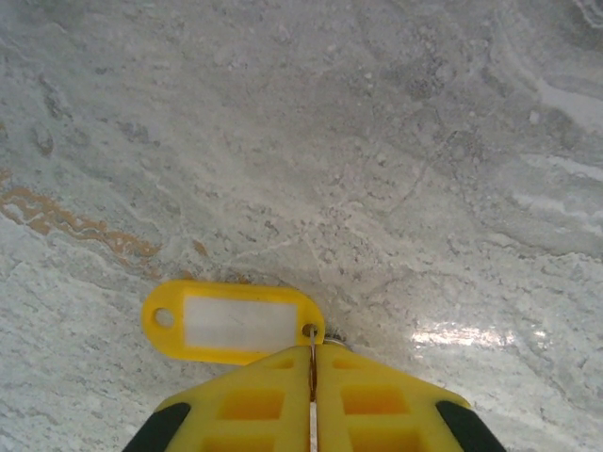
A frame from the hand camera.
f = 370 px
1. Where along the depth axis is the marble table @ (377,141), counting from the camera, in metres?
roughly 0.090 metres
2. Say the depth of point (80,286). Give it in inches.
roughly 3.9 inches
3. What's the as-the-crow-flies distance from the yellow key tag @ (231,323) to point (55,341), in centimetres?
roughly 5.0 centimetres
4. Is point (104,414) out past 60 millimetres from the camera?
yes
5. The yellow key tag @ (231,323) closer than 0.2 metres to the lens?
yes
